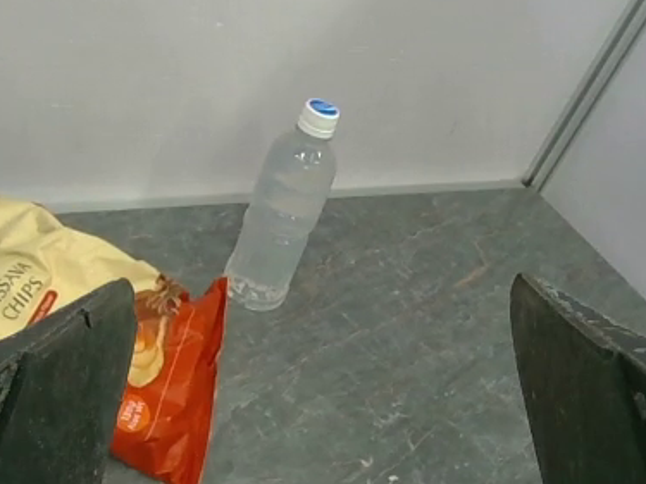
### Measured from the camera, is the point at column 247, row 355 farther than the point at column 362, row 37? (yes/no)
no

### Looking at this photo, what's the depth of the point at column 374, row 286?
It's 73.1 cm away.

### Depth of the point at column 345, row 219 from the viewer?
Its depth is about 80.5 cm.

### How far from the camera would you say the point at column 335, row 33 is?
About 70.4 cm from the camera.

### i need the depth for the point at column 193, row 462
Approximately 50.1 cm.

